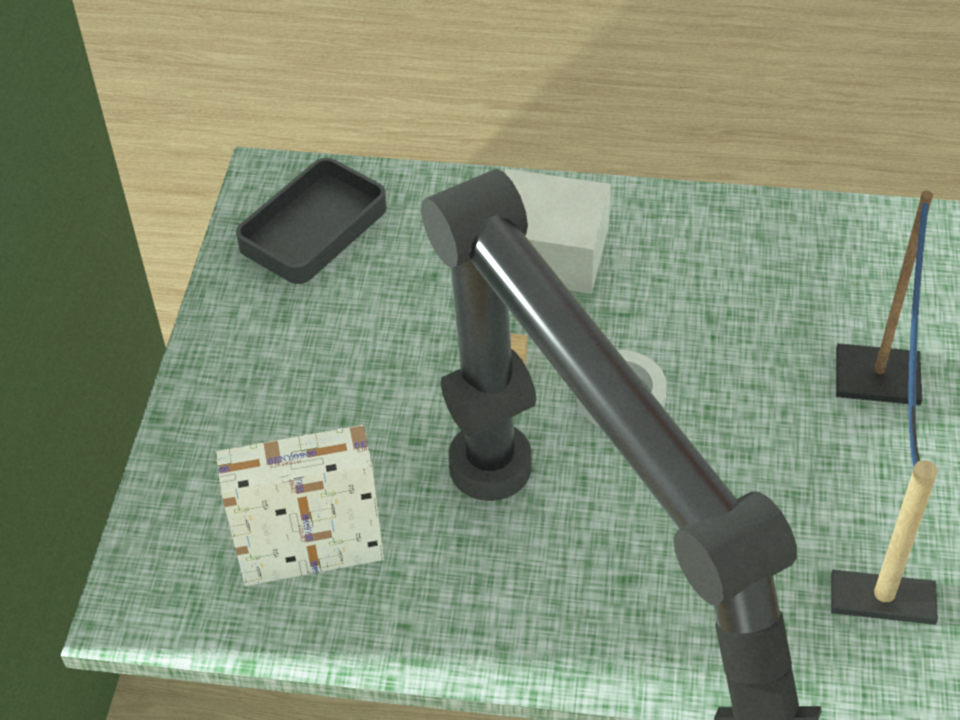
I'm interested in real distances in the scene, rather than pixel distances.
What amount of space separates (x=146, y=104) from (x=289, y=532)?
1.967m

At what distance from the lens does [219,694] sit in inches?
98.74

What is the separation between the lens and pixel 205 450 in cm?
188.3

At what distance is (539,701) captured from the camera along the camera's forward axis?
1660 mm

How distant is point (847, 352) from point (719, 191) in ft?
1.086

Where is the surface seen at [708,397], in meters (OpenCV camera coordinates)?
(0.280, 0.046, 1.919)

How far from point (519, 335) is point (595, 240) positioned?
16.0cm

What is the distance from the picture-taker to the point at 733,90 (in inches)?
134.96

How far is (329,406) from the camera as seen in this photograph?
6.309 ft

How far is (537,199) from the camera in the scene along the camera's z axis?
2.030m

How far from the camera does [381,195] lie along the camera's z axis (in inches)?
83.26

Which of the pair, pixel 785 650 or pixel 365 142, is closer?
pixel 785 650

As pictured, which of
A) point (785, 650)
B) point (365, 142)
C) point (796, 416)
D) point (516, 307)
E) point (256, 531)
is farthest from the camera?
point (365, 142)

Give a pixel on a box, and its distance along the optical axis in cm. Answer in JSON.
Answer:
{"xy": [301, 504], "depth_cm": 166.4}

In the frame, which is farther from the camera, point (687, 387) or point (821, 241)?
point (821, 241)

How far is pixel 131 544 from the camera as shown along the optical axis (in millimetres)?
1799

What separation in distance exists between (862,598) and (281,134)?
2000 millimetres

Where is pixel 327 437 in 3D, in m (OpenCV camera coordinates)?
(-0.162, 0.082, 1.661)
